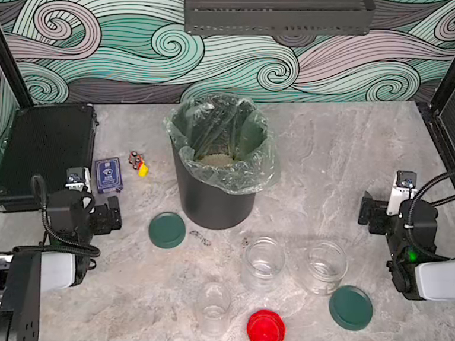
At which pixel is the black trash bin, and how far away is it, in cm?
(206, 204), 96.0 cm
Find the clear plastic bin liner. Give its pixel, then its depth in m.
(225, 143), 1.009 m
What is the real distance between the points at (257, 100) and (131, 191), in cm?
45.6
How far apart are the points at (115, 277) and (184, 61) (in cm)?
57.9
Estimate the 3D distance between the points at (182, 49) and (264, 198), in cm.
44.8
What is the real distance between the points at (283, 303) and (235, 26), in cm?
64.3
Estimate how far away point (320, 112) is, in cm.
123.4
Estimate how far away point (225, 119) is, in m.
0.929
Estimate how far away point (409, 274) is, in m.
0.709
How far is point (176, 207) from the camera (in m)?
1.020
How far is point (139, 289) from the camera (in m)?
0.894
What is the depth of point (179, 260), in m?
0.938
